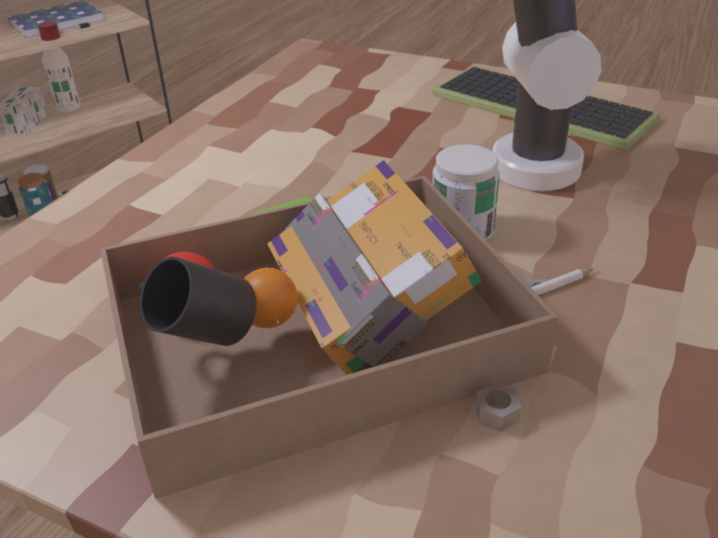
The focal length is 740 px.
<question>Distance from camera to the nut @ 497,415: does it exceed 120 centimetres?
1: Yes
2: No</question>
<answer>2: No</answer>
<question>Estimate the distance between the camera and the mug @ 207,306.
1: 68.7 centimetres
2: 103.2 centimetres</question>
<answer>1: 68.7 centimetres</answer>
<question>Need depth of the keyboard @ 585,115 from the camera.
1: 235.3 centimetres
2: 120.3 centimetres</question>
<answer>2: 120.3 centimetres</answer>
